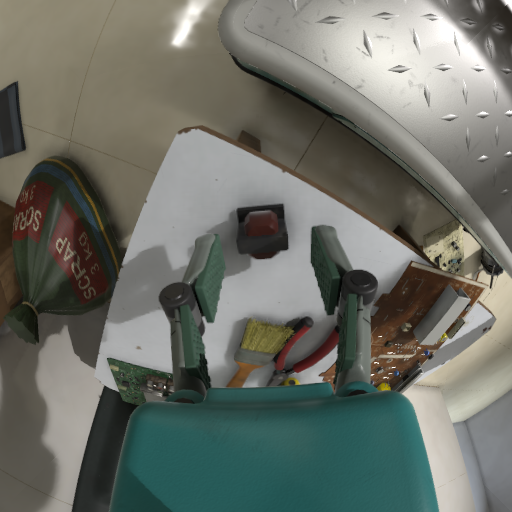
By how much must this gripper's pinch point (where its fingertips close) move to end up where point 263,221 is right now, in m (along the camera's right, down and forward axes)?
(-0.002, -0.022, 0.011)

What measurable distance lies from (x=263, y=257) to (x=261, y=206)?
1.27 inches

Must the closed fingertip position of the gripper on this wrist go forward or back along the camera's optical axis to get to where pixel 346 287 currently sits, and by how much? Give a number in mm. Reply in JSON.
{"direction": "back", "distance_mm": 39}

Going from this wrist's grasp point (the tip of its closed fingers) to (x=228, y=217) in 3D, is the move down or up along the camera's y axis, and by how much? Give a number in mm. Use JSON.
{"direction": "up", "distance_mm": 28}

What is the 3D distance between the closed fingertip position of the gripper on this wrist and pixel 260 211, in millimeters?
36

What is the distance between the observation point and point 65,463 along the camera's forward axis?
0.27 m

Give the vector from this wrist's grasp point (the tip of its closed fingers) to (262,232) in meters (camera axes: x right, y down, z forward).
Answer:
(-0.002, -0.016, 0.012)

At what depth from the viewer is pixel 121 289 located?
20.9 centimetres

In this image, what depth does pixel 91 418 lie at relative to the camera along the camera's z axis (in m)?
0.37

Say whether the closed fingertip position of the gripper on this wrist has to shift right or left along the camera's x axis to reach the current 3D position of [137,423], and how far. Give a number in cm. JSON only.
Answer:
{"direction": "left", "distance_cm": 3.3}

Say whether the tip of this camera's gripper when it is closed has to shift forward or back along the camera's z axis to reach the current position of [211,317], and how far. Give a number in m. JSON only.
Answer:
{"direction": "back", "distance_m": 0.019}

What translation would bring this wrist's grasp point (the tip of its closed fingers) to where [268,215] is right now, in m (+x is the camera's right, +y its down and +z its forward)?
(0.002, -0.027, 0.015)

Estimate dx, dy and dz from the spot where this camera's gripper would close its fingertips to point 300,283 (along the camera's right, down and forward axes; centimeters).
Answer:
(2.9, 1.9, 6.5)

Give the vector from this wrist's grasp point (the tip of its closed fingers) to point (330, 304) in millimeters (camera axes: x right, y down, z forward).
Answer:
(28, 19, -25)

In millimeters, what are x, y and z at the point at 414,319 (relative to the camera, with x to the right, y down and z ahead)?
(161, 64, 224)

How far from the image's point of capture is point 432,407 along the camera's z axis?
84.3cm

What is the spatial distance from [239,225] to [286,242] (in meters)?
0.03

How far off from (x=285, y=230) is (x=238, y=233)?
0.03 m

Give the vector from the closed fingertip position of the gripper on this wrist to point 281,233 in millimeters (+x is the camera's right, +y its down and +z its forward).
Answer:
(9, -16, 13)

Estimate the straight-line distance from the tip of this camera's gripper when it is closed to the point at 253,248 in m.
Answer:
0.02
